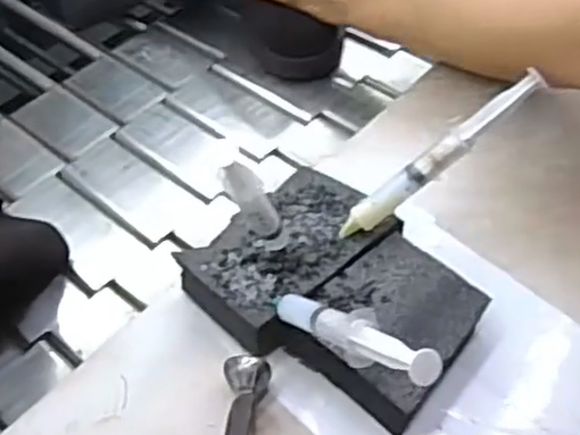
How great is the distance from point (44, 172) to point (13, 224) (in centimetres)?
9.0

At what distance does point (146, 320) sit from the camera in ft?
1.630

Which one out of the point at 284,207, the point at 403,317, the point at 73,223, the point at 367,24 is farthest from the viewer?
the point at 367,24

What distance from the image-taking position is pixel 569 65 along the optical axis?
22.01 inches

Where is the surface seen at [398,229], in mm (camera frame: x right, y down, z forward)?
(71, 9, 519)

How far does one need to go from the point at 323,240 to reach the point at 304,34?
1.060 ft

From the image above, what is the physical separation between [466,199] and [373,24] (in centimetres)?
20.9

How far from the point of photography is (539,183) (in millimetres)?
567

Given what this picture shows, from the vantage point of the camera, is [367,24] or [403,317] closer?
[403,317]

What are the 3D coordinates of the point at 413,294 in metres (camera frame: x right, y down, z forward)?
(0.074, 0.047, 0.474)

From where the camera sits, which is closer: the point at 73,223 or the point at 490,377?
the point at 490,377

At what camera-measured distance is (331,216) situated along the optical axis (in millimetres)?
515

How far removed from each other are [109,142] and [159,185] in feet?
0.241

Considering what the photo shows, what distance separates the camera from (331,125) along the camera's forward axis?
70.7 cm

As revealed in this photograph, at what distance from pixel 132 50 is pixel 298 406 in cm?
46.0

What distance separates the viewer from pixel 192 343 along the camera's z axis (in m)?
0.482

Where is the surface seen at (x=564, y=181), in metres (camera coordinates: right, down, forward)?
(0.194, -0.025, 0.572)

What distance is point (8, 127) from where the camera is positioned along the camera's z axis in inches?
27.32

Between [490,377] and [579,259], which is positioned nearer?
[490,377]

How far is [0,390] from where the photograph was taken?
514mm

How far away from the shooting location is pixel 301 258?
48.8 centimetres

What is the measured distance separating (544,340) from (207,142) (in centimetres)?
33.6

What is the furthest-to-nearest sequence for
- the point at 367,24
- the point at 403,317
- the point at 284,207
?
the point at 367,24, the point at 284,207, the point at 403,317
